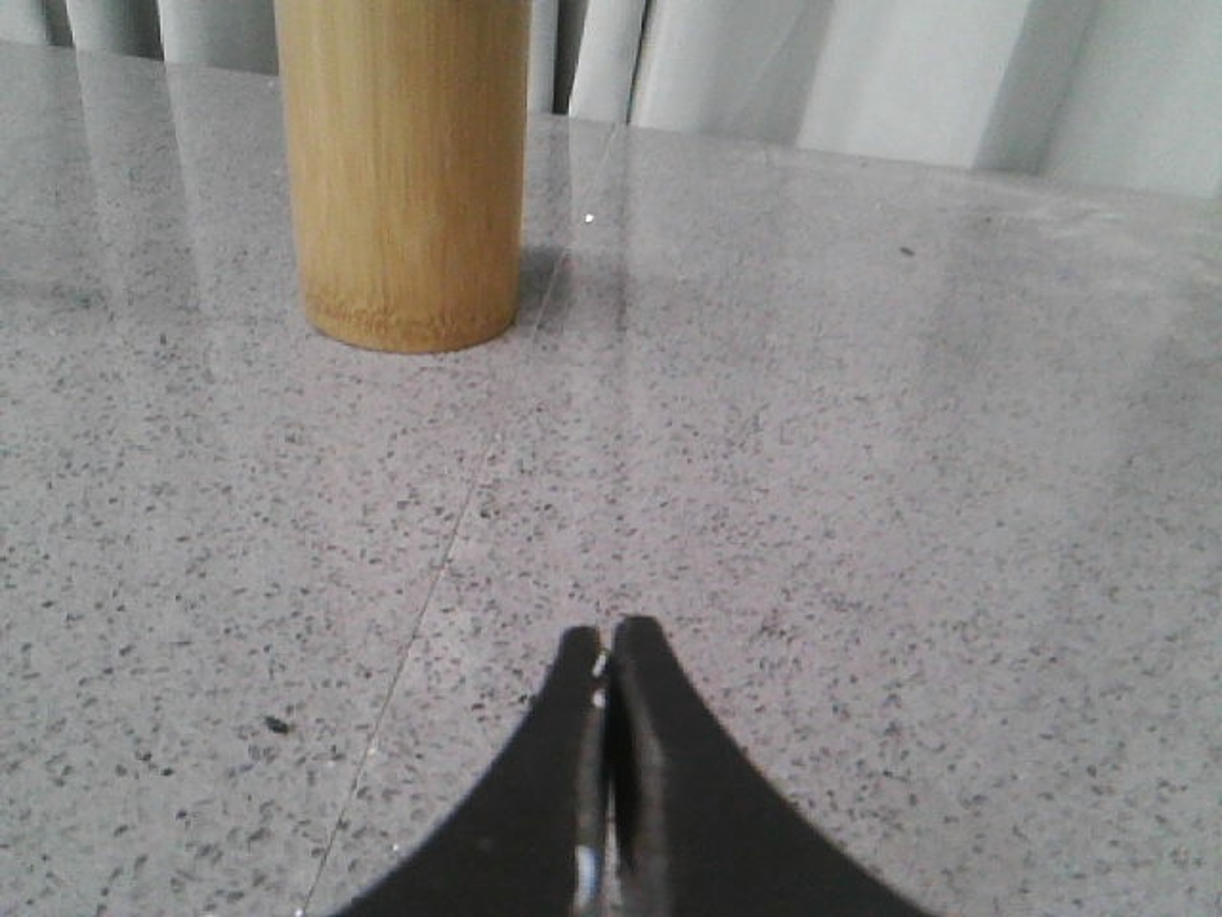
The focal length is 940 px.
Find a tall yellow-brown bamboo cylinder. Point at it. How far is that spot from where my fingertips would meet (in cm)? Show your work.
Where the fingertips would meet: pixel (629, 694), depth ≈ 11.7 cm
Tall yellow-brown bamboo cylinder: pixel (403, 170), depth ≈ 29.1 cm
Forward = object depth - fingertip depth = 29.1 - 11.7 = 17.4 cm
Right of the fingertips ≈ -6.5 cm
Down from the fingertips ≈ -11.4 cm
Distance = √(forward² + right² + down²) = √(17.4² + (-6.5)² + (-11.4)²) = 21.8 cm
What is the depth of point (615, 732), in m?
0.089
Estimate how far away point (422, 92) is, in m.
0.280
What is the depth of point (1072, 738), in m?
0.207
